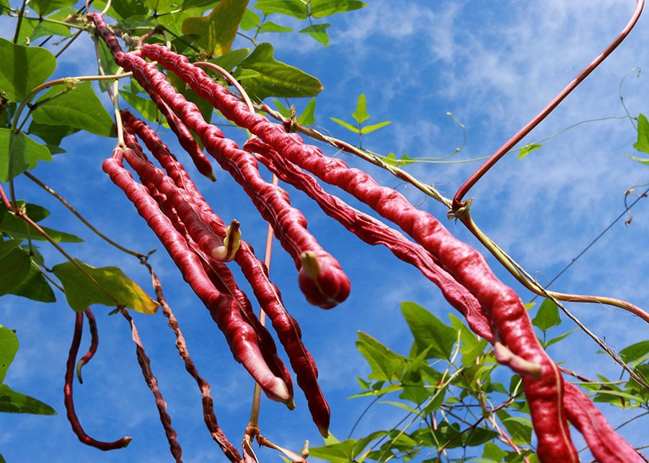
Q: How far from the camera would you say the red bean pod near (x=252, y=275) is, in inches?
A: ~19.9in
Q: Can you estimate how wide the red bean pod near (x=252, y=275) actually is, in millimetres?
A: ~10mm
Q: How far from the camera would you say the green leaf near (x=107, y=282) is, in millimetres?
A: ~640mm
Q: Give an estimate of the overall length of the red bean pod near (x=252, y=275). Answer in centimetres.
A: ~18.5cm
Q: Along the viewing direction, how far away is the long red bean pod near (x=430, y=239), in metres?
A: ~0.423m
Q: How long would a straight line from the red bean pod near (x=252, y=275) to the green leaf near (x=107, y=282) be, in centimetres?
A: ~17.1cm
